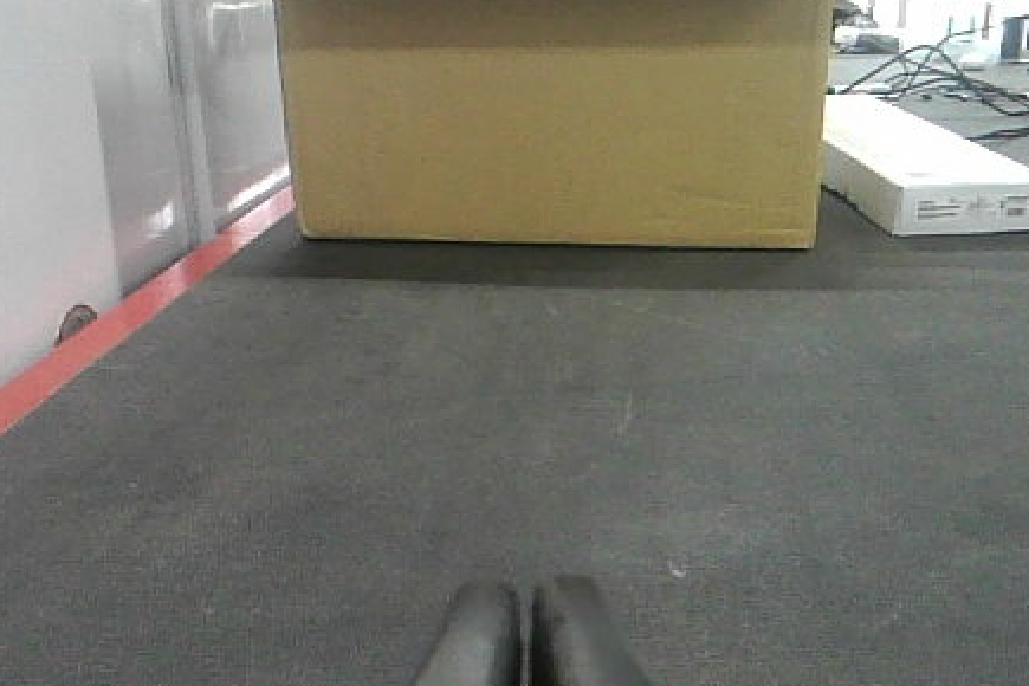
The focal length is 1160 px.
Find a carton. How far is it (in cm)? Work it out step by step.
Location: (554, 88)
Edges: (282, 86), (824, 96)
Size in pixels = √((824 − 282)² + (96 − 86)²) = 542 px
Physical size ≈ 44.2 cm
Depth = focal length × physical size ÷ size in pixels = 1160 × 44.2 ÷ 542 = 94.6 cm
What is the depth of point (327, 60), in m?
0.964
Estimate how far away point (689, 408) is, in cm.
65.9
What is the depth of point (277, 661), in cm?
43.6
